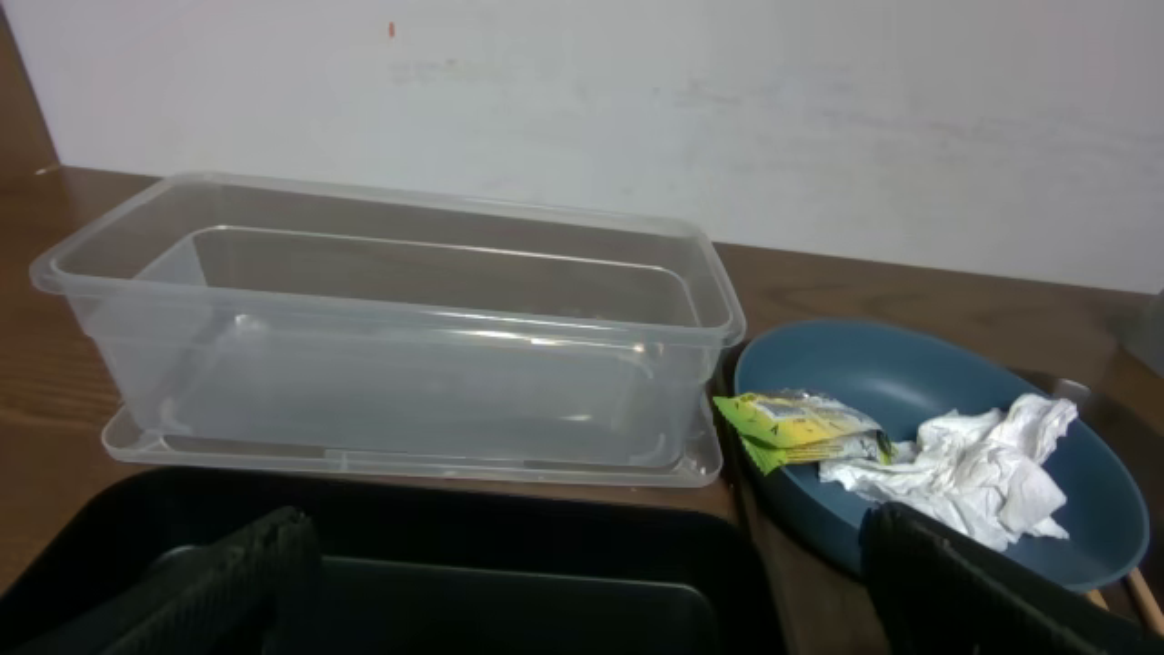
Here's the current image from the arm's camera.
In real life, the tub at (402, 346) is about 292 millimetres long.
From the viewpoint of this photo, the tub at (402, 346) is 275 millimetres away.
